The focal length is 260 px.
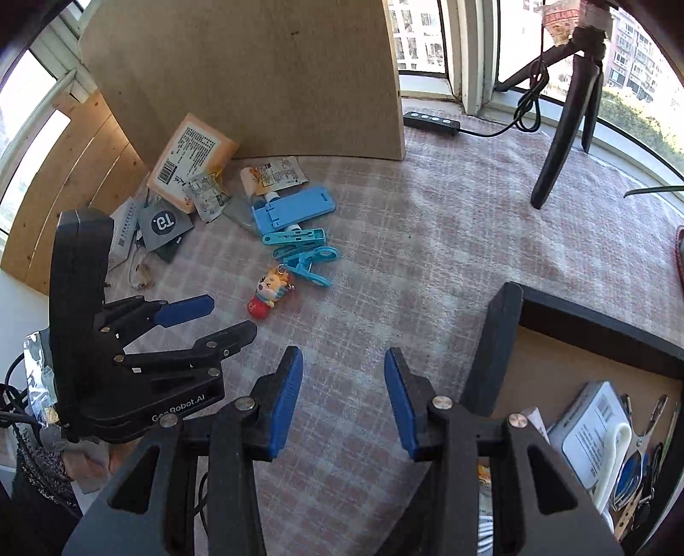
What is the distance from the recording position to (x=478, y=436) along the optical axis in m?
0.064

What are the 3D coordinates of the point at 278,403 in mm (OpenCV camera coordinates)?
(-22, 40, 81)

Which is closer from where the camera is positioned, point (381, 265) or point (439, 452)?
point (439, 452)

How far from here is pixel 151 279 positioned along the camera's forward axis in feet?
0.986

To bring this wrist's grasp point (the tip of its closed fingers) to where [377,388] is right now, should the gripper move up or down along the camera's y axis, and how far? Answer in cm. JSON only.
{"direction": "down", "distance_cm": 4.0}

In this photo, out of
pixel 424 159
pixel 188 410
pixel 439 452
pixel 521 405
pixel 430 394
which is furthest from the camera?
pixel 424 159

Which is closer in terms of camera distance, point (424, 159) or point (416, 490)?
point (416, 490)

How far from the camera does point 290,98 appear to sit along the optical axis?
21.8cm

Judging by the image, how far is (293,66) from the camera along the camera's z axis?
0.183 m

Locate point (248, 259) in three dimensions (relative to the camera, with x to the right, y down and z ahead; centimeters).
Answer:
(-9.7, -2.6, 25.7)

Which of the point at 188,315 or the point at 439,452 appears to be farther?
the point at 188,315

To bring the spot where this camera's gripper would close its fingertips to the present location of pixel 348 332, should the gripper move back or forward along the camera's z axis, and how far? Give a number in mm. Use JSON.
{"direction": "forward", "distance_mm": 75}

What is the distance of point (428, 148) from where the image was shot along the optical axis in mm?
245

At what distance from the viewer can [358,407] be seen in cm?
18.2

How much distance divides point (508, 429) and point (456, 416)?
19 millimetres

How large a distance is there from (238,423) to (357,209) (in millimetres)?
211

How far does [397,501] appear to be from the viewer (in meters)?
0.147

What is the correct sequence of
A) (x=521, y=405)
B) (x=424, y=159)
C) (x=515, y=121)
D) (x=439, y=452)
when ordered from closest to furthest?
(x=439, y=452) → (x=521, y=405) → (x=515, y=121) → (x=424, y=159)

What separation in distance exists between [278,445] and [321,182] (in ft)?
0.828

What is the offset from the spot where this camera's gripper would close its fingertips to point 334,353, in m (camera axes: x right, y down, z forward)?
(-0.008, 0.017, 0.073)

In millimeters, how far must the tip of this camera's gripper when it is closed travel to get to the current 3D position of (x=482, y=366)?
86

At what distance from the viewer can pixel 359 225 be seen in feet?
0.769

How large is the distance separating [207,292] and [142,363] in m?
0.157

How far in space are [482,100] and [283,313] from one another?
1.105 feet

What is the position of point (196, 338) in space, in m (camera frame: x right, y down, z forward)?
(-0.155, 0.057, 0.245)

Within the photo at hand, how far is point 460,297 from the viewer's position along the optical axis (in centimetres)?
18.8

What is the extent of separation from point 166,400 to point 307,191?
22.2 centimetres
